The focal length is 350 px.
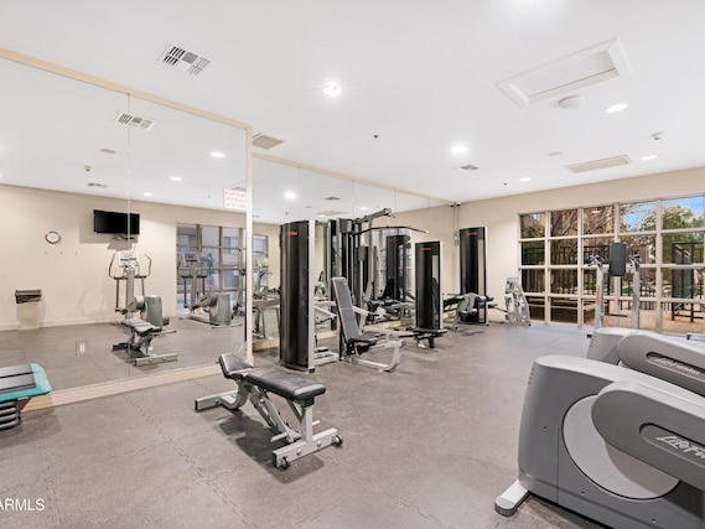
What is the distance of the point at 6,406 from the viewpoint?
8.91ft

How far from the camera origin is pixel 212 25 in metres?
2.62

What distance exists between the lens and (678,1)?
7.89 feet

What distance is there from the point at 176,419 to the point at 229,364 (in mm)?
635

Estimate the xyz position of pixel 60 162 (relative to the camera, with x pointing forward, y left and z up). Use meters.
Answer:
(4.31, 3.65, 1.27)

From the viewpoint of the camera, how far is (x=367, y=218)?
5.51m

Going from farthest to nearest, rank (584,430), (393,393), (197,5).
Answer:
(393,393)
(197,5)
(584,430)

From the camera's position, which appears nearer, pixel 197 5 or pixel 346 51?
pixel 197 5

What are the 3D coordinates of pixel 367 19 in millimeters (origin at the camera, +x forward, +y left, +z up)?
(2547, -110, 1808)

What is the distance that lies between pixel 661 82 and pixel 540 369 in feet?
11.6

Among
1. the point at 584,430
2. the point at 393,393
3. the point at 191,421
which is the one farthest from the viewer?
the point at 393,393

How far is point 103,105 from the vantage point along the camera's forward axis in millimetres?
3664

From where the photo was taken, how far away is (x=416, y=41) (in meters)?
2.81

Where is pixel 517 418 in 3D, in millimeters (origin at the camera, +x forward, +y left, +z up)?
(2934, -1398, -1303)

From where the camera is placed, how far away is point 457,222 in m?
9.70

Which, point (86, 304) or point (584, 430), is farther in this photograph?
point (86, 304)

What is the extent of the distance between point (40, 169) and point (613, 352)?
609cm

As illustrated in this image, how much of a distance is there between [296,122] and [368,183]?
10.4ft

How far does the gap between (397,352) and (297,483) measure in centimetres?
247

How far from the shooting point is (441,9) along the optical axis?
2.45 metres

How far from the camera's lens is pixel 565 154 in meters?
5.57

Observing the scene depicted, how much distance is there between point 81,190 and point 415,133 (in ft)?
14.1

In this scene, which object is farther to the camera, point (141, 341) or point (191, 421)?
point (141, 341)
